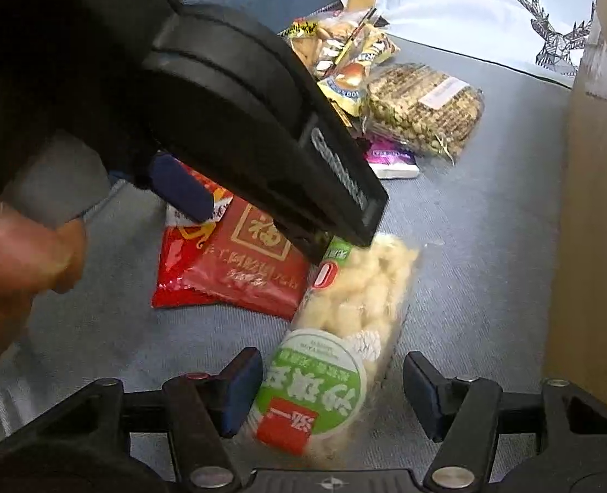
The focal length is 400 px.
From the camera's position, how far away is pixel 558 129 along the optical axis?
297mm

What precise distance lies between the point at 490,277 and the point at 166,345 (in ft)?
0.614

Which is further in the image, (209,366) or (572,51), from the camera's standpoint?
(572,51)

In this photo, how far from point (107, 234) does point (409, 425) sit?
224 millimetres

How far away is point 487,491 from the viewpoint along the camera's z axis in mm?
50

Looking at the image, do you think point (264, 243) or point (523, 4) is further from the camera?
point (523, 4)

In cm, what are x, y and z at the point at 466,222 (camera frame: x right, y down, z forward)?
(10.3, -1.6, 24.5)

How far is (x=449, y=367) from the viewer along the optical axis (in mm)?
189

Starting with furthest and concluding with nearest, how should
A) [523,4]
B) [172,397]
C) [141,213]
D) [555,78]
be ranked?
1. [523,4]
2. [555,78]
3. [141,213]
4. [172,397]

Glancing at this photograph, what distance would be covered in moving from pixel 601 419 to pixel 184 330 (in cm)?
20.0

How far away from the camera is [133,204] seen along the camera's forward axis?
0.907 ft

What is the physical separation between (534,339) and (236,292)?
0.531 ft

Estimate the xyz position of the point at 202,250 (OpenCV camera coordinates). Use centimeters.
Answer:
(-5.5, 0.2, 22.1)

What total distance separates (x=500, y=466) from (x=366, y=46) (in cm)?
32.4

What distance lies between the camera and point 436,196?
26.1cm

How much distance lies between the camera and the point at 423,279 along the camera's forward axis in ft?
0.733

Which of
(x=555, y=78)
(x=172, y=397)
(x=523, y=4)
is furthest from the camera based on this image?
(x=523, y=4)

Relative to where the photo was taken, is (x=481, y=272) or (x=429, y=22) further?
(x=429, y=22)

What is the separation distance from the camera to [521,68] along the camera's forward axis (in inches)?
14.26

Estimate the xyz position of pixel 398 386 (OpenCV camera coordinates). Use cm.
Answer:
(4.5, 6.7, 18.4)

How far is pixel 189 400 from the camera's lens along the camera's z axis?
82 mm

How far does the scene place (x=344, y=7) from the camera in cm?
40.9

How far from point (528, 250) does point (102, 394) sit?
23.7 cm
